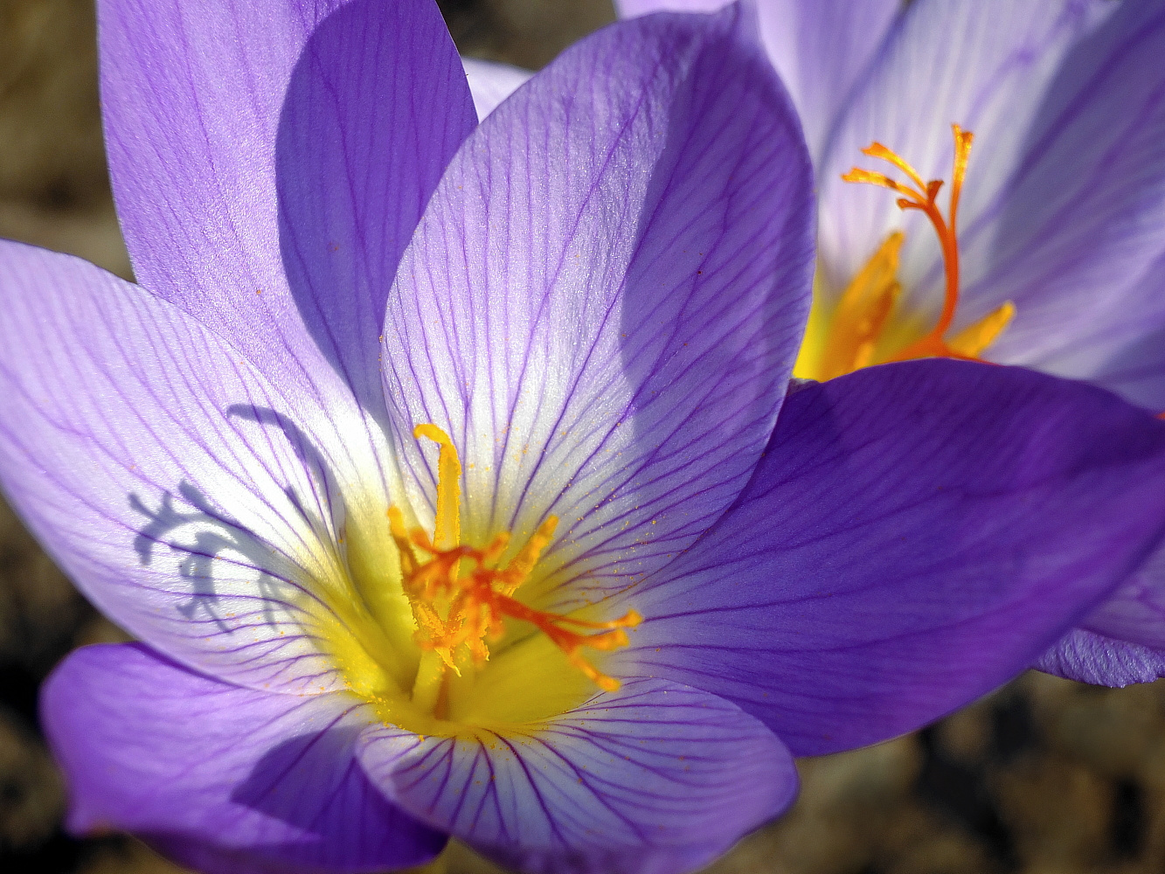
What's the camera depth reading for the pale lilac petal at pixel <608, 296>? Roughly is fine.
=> About 0.10 m.
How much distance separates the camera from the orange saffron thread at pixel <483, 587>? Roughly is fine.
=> Maybe 0.10 m.
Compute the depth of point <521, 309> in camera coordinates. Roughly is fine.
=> It's about 0.10 m away.
